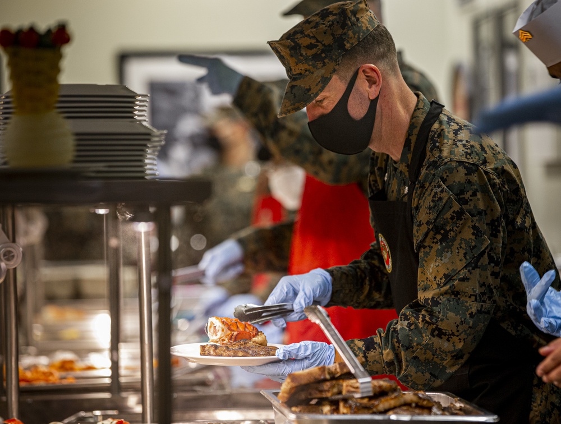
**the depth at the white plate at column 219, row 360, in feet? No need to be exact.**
~6 ft

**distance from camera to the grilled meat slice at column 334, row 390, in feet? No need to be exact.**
~6 ft

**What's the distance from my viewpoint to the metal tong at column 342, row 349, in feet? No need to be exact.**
~6 ft

